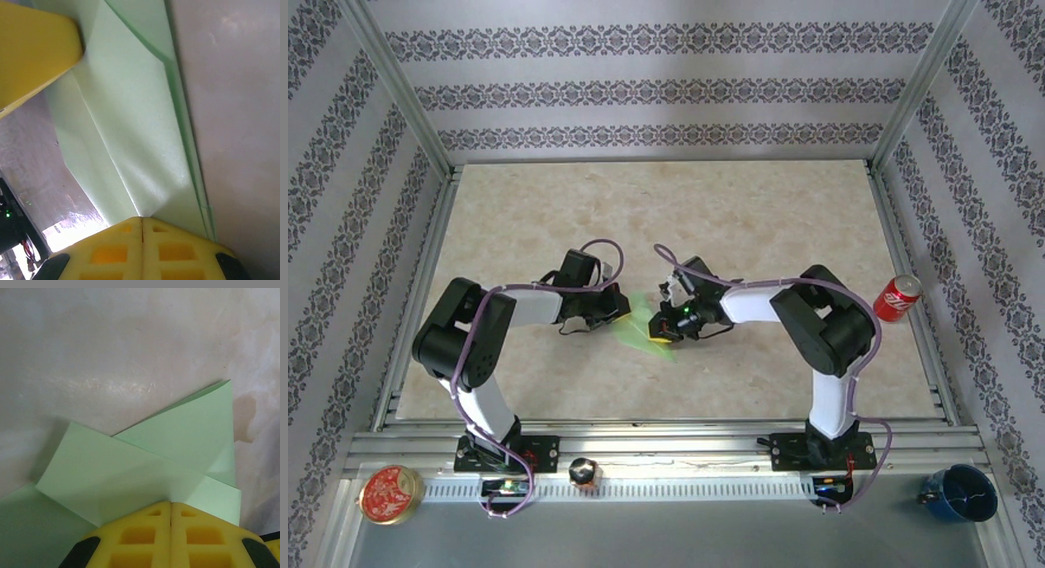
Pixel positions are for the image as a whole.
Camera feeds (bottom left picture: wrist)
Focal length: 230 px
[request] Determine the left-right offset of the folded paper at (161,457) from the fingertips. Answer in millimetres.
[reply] 4 mm left
